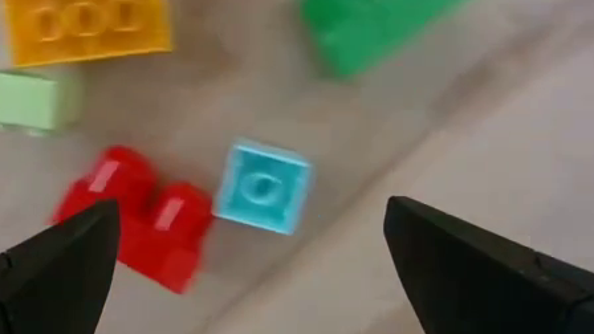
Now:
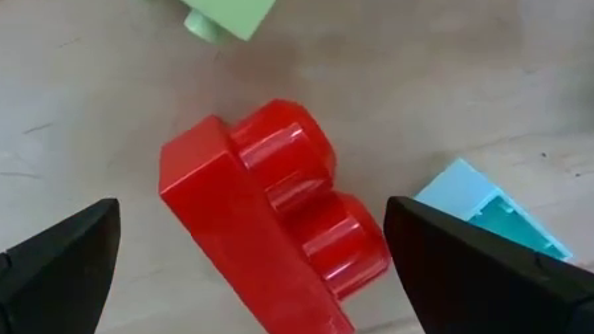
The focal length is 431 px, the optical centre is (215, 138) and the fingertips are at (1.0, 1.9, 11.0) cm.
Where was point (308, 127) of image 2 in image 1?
[123, 158]
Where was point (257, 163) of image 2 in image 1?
[102, 188]
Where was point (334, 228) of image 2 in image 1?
[168, 208]
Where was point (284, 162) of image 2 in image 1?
[116, 182]
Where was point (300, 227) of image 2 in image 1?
[149, 215]
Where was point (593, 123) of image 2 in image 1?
[317, 79]
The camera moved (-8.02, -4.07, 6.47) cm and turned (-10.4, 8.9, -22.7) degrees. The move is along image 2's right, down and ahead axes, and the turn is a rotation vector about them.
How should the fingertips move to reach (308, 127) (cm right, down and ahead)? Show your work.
Same point in image 1: (123, 158)
Lens distortion: small
With the camera's turn undone = (123, 158) rotated by (10.4, -8.9, 22.7) degrees = (65, 27)
Disparity in x = 65 - 308 = -243 px
Pixels from centre = 65 - 215 = -150 px
Depth = (focal length · move right - pixels from centre · move ahead) / disparity = (431 · (-8.02) - (-150) · 6.47) / (-243) = (-3456.62 - (-970.5)) / (-243) = -2486.12 / (-243) = 10.2 cm
Right of the camera = (x - centre x) · depth / focal length = (308 - 215) · 10.2 / 431 = 2.2 cm
Down from the camera = (y - centre y) · depth / focal length = (127 - 138) · 10.2 / 431 = -0.3 cm
From the fingertips = (right, down, depth) - fingertips = (2.2, -0.3, 10.2) - (1.0, 1.9, 11.0) = (1.2, -2.2, -0.8) cm
Would closing now pinch that exact spot? no
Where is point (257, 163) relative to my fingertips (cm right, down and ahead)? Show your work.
Same point in image 1: (102, 188)
Lens distortion: small
With the camera's turn undone = (102, 188) rotated by (10.4, -8.9, 22.7) degrees = (32, 48)
Disparity in x = 32 - 257 = -225 px
Pixels from centre = 32 - 215 = -183 px
Depth = (focal length · move right - pixels from centre · move ahead) / disparity = (431 · (-8.02) - (-183) · 6.47) / (-225) = (-3456.62 - (-1184.01)) / (-225) = -2272.61 / (-225) = 10.1 cm
Right of the camera = (x - centre x) · depth / focal length = (257 - 215) · 10.1 / 431 = 1.0 cm
Down from the camera = (y - centre y) · depth / focal length = (163 - 138) · 10.1 / 431 = 0.6 cm
From the fingertips = (right, down, depth) - fingertips = (1.0, 0.6, 10.1) - (1.0, 1.9, 11.0) = (0.0, -1.3, -0.9) cm
Would closing now pinch that exact spot? maybe
